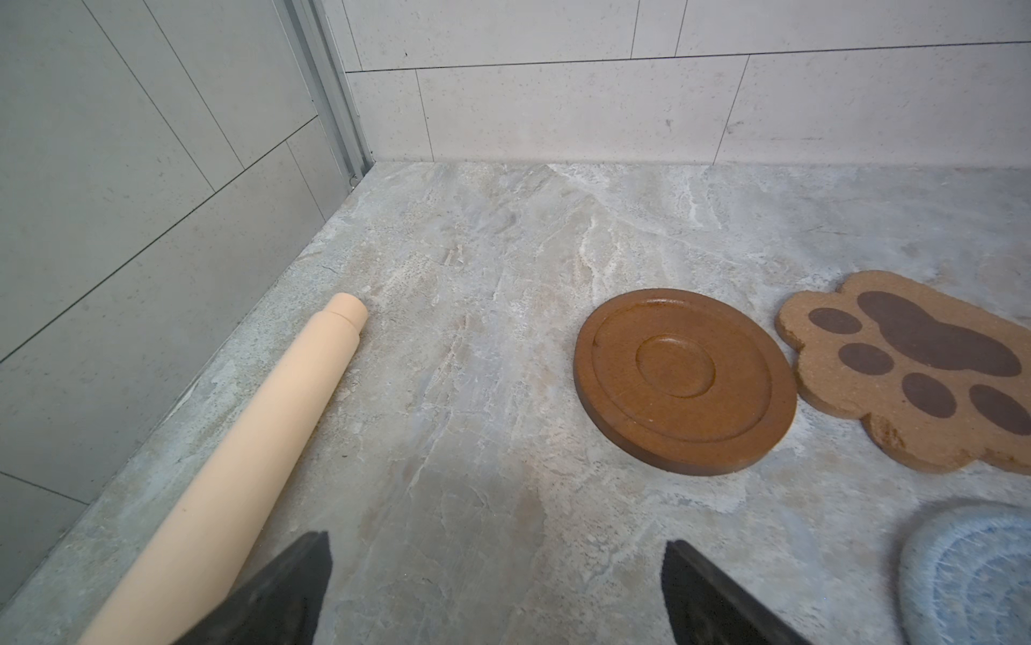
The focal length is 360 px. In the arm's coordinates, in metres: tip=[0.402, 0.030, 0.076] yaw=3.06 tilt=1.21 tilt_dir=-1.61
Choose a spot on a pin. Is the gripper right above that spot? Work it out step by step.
Pin: pixel (251, 436)
Spot straight below the gripper: (512, 605)
Error right in the image ~ -0.118 m
Error up in the image ~ 0.061 m
Image right, in the arm's axes = (cos(yaw), sin(yaw)) = (cos(3.06), sin(3.06)) = (-0.997, 0.082)
Image up, in the arm's axes = (-sin(yaw), cos(yaw)) = (-0.082, -0.997)
Move = error right * image right + error up * image up = -0.118 * (-0.997, 0.082) + 0.061 * (-0.082, -0.997) = (0.113, -0.070) m
Target = tip + move = (0.402, 0.030) + (0.113, -0.070) = (0.515, -0.040) m
Distance to move = sqrt(0.113**2 + (-0.070)**2) = 0.133 m
Lined up (within 0.02 m)? 0.133 >= 0.02, so no
